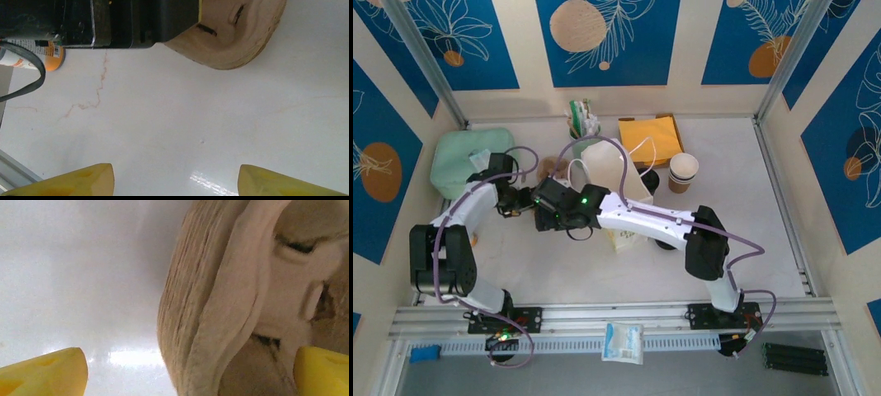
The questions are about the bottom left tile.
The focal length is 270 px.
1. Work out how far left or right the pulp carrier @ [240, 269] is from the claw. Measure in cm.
Looks like 1.5 cm right.
